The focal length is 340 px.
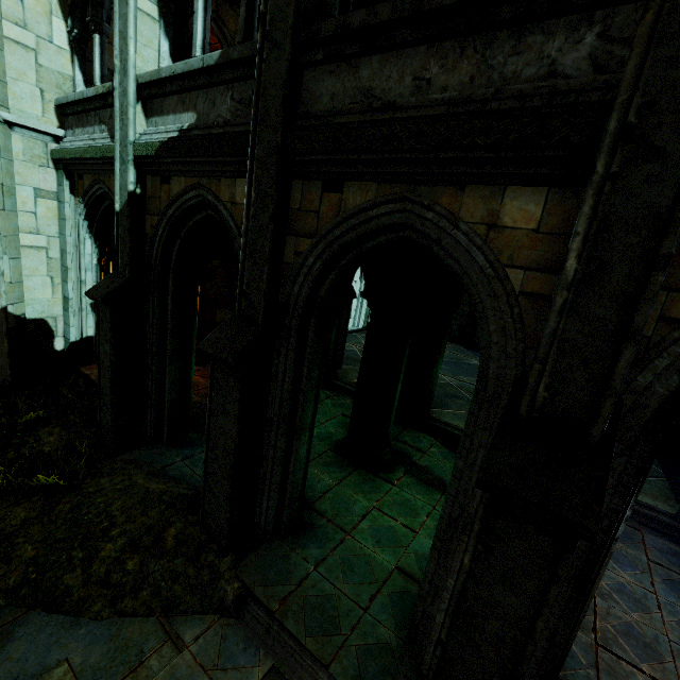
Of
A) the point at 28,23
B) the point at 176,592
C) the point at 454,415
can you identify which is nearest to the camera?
the point at 176,592

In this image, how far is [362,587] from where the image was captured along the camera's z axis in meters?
4.45

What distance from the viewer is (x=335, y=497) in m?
5.93

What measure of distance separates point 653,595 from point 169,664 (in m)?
6.63

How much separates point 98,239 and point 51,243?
0.99 meters

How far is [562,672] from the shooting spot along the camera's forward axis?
3.81 metres

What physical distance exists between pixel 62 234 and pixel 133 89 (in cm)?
410

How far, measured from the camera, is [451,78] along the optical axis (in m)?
2.72

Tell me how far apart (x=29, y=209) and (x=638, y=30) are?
9537mm

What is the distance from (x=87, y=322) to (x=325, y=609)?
7702 mm

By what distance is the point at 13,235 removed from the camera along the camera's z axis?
6793 millimetres

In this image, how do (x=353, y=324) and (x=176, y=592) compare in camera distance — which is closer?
(x=176, y=592)

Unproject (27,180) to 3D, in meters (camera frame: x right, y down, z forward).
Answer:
(-6.27, -3.21, 6.82)

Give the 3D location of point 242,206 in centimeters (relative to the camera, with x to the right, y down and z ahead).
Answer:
(-122, -168, 428)

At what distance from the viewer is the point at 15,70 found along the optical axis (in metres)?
6.30

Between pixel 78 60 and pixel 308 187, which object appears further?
pixel 78 60

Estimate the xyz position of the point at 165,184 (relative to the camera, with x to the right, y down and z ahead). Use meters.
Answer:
(-2.67, -2.38, 5.19)

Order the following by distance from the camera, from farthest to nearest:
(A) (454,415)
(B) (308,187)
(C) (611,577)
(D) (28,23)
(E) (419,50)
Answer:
(A) (454,415) > (D) (28,23) > (C) (611,577) > (B) (308,187) > (E) (419,50)

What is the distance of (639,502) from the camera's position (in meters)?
6.94

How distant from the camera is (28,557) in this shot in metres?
4.15

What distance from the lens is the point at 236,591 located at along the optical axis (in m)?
4.15

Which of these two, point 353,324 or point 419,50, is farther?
point 353,324

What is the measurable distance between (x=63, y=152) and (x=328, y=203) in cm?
648
